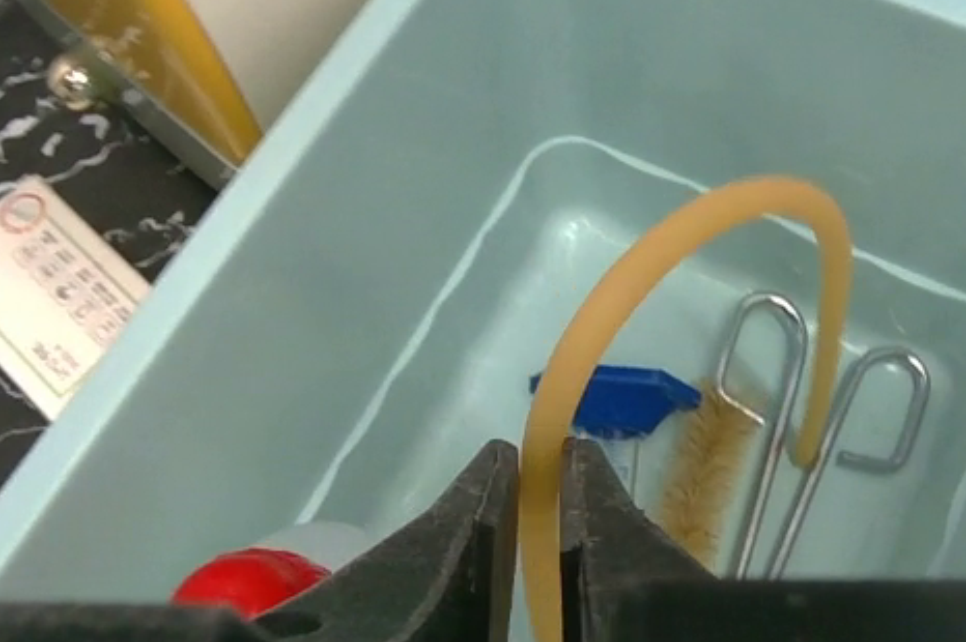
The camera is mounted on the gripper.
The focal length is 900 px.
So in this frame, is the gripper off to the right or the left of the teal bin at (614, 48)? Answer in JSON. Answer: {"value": "left"}
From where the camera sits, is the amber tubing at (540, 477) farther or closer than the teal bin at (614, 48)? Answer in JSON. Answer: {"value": "closer"}
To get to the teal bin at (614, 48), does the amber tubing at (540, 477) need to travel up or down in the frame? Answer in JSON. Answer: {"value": "up"}
